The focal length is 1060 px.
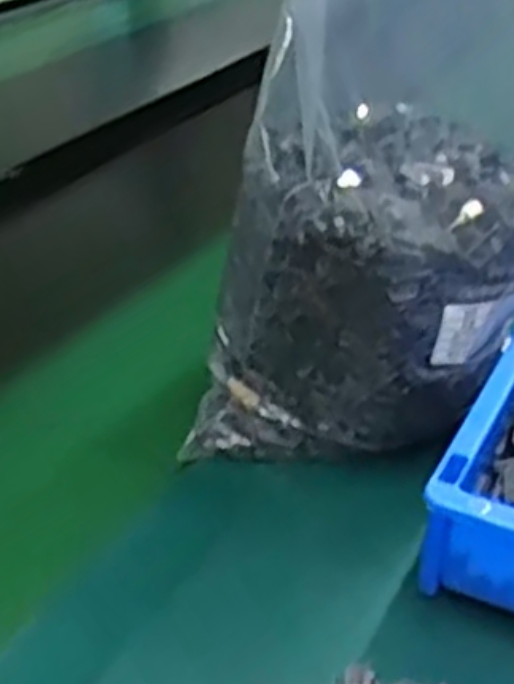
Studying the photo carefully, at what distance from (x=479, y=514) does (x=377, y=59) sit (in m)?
0.295

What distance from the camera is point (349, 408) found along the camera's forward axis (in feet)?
1.743

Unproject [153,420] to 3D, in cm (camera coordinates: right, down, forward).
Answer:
(-5.7, 4.4, 59.2)

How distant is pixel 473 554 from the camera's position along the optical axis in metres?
0.451

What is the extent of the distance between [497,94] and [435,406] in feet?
0.553

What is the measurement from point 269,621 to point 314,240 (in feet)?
0.567

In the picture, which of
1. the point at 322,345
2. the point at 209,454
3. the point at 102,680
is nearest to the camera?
the point at 102,680

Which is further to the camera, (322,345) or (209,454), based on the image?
(209,454)

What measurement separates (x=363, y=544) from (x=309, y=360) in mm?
94

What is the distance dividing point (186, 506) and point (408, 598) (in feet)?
0.418

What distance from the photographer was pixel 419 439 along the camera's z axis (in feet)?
1.808

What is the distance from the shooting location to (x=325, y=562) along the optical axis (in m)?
0.499

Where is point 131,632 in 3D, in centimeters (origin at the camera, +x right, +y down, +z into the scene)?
(-5.4, 12.4, 44.8)

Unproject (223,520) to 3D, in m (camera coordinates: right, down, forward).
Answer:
(-0.017, 0.090, 0.528)

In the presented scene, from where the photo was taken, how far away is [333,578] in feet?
1.603

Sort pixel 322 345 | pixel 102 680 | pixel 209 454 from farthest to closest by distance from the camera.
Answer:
1. pixel 209 454
2. pixel 322 345
3. pixel 102 680

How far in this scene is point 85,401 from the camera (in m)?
0.608

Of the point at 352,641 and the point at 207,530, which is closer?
the point at 352,641

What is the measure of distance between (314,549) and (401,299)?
128 millimetres

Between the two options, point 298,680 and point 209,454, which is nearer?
point 298,680

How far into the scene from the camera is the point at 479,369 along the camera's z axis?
52.7cm

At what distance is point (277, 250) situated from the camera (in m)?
0.507

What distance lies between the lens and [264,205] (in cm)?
51.1
